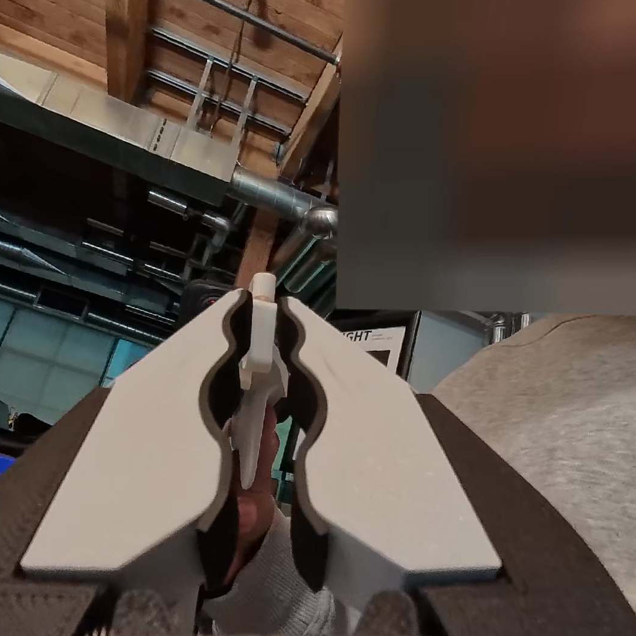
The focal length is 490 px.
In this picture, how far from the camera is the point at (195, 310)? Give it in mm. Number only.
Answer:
324
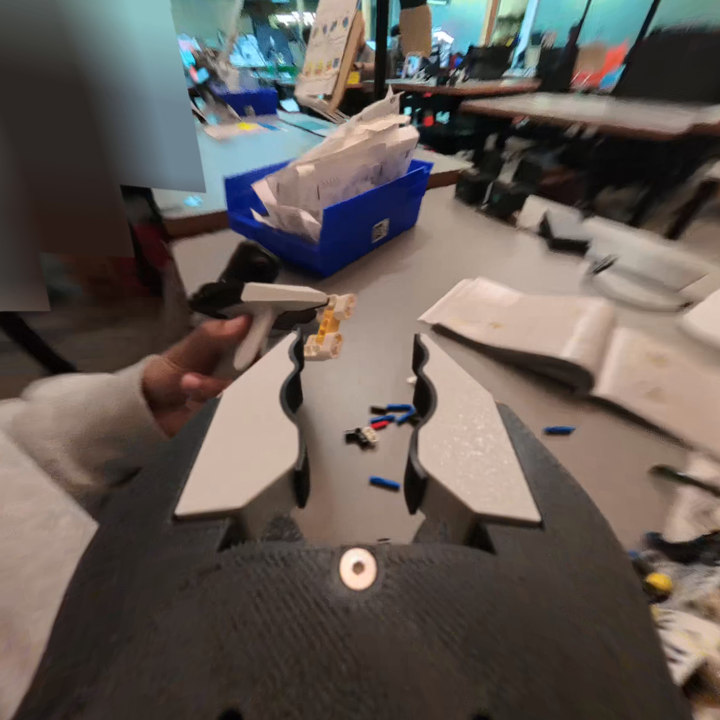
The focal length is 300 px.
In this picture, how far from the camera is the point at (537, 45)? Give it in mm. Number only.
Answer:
4774
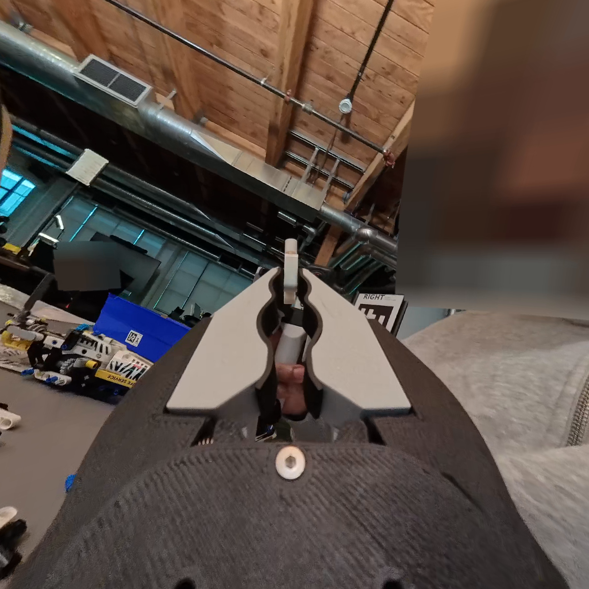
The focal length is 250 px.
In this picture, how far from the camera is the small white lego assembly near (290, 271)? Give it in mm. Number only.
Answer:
139
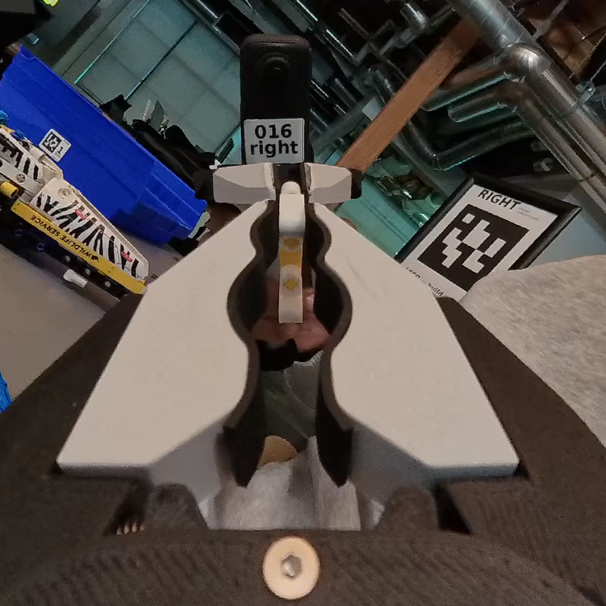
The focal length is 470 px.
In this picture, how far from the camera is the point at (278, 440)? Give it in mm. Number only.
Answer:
326
